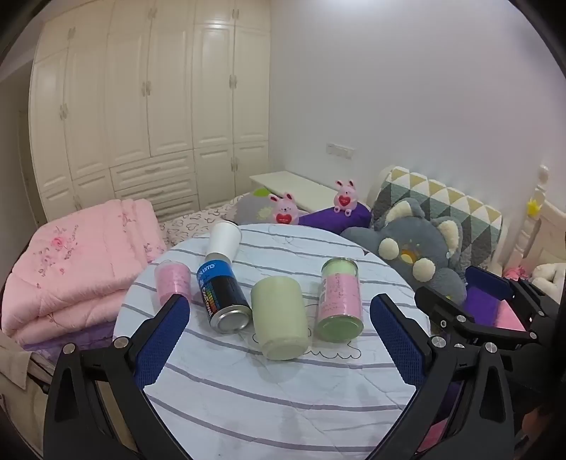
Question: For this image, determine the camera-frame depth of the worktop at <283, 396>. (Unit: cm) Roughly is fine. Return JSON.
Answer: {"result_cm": 21}

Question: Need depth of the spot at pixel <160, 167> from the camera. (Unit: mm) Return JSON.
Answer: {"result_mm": 1639}

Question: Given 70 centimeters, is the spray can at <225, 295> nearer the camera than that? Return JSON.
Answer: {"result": true}

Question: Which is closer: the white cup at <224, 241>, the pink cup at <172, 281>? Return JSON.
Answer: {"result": "pink cup"}

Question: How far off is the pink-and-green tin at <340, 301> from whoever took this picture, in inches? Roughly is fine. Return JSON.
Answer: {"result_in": 11}

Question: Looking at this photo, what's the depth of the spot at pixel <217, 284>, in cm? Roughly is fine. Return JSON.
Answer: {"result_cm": 31}

